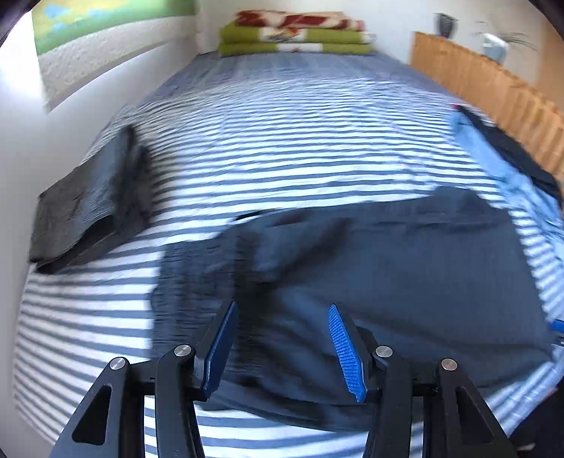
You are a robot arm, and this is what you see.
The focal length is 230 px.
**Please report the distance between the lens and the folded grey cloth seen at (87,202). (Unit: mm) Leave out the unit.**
246

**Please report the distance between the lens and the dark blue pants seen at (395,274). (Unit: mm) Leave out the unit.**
217

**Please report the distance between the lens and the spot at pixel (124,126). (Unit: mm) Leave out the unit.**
550

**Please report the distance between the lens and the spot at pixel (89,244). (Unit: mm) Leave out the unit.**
242

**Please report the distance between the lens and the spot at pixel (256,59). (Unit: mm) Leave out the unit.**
924

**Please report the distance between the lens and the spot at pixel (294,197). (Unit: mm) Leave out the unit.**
310

